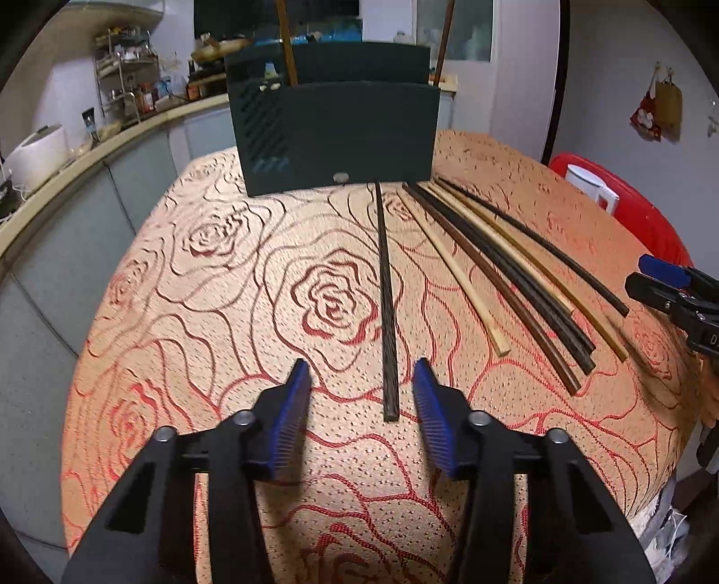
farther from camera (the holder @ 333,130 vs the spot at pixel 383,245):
holder @ 333,130
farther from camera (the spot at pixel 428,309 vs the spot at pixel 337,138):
spot at pixel 337,138
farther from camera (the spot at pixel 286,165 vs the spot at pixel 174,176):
spot at pixel 174,176
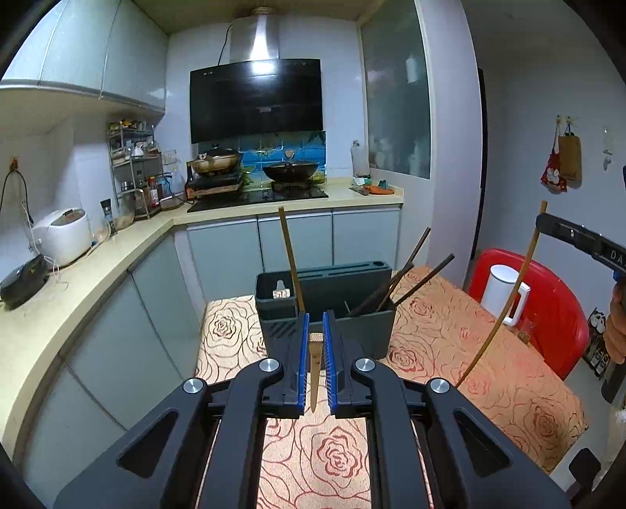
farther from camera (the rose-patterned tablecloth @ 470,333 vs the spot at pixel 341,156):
spot at pixel 341,156
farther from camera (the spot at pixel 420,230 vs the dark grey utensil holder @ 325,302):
spot at pixel 420,230
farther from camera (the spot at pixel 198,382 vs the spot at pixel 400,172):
spot at pixel 400,172
